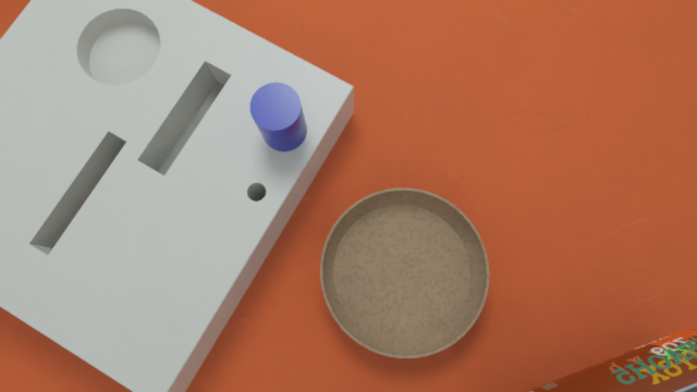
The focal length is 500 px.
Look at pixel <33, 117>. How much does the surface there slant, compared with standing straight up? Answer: Roughly 90 degrees
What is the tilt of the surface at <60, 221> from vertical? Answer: Roughly 0 degrees
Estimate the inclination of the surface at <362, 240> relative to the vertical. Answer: Roughly 90 degrees
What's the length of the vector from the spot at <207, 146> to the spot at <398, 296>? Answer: Roughly 13 cm
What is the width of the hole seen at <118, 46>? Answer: Roughly 4 cm
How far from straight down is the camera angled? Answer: Roughly 12 degrees
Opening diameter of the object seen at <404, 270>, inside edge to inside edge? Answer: Roughly 9 cm
